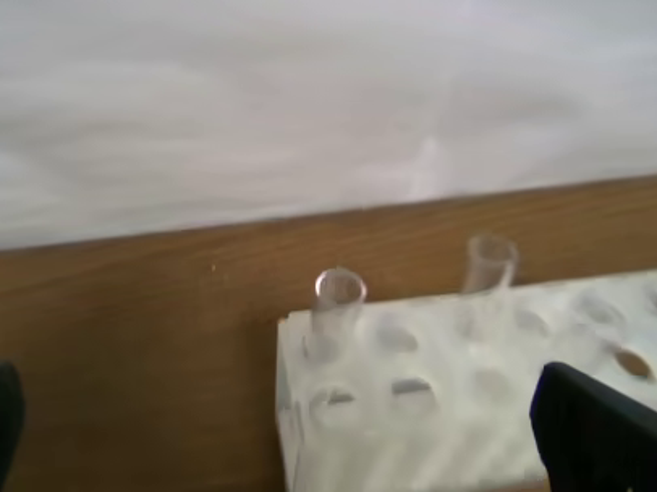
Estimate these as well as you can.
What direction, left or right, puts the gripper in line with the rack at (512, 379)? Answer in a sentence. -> The rack at (512, 379) is positioned to the gripper's right.
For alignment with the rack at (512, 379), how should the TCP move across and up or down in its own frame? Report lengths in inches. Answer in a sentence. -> To center the rack at (512, 379) on the tool axis, the gripper moves 3.3 inches to the right and 2.9 inches down.
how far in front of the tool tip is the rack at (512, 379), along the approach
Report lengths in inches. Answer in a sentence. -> Measured along the approach axis, the fingertips are short of the rack at (512, 379) by 3.2 inches.
